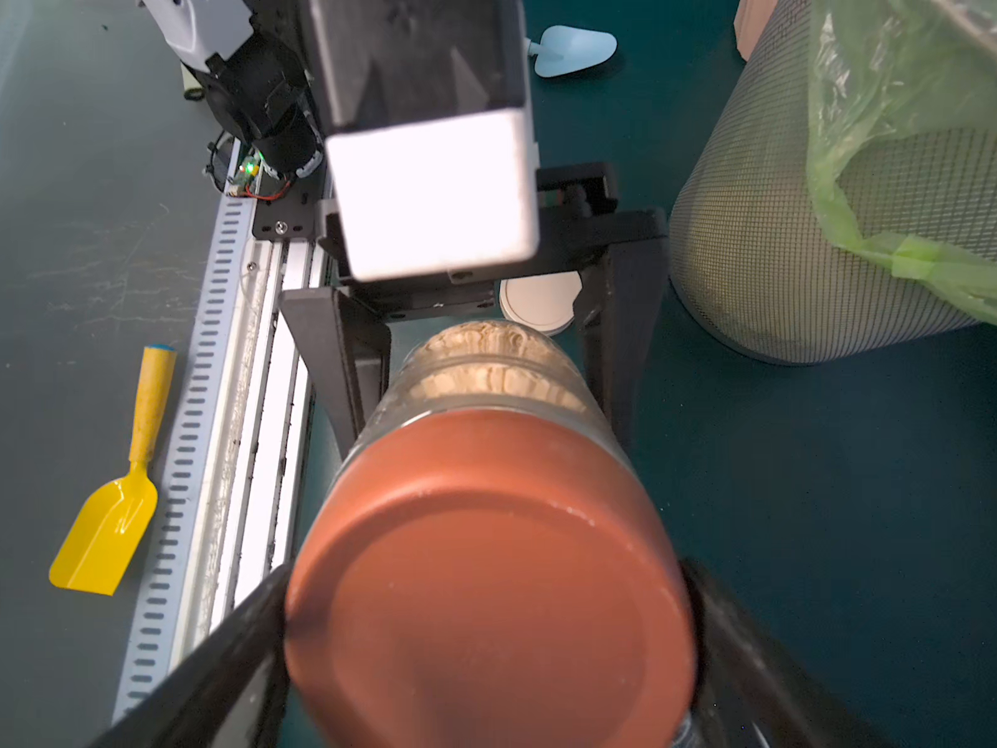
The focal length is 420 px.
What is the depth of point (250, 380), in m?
0.424
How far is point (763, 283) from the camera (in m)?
0.302
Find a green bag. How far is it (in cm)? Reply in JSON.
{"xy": [915, 66], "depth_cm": 15.4}
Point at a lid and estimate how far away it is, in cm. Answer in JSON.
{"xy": [486, 603], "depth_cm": 7.6}
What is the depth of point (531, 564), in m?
0.074
